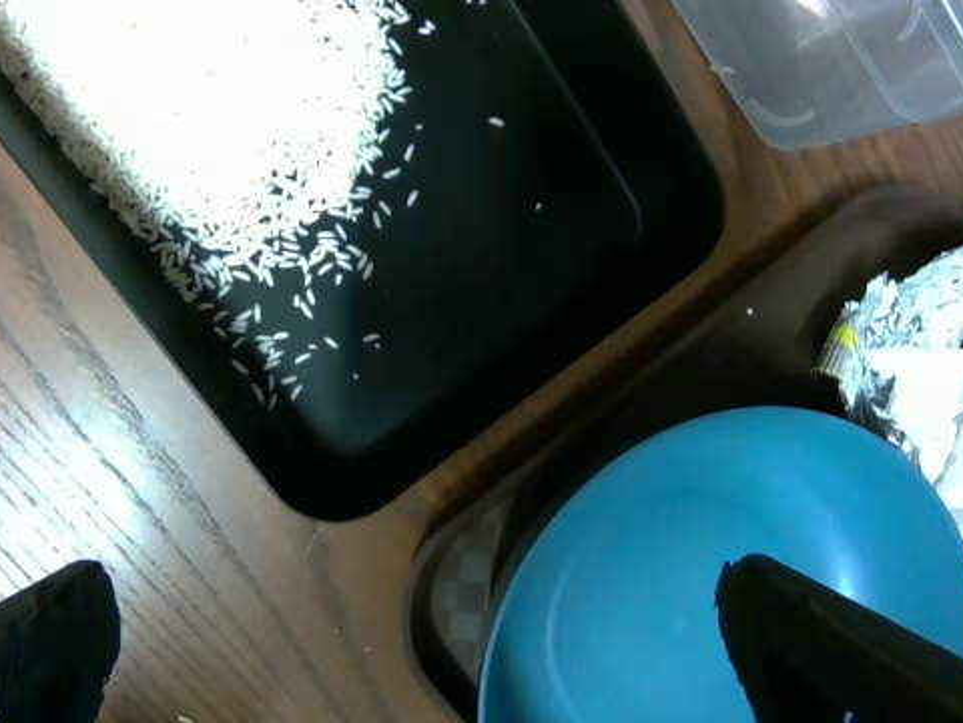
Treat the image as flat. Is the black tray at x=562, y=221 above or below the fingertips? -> above
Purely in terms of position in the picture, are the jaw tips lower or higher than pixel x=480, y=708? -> higher
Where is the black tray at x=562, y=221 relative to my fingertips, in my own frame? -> 59 millimeters right, 9 millimeters up and 184 millimeters forward
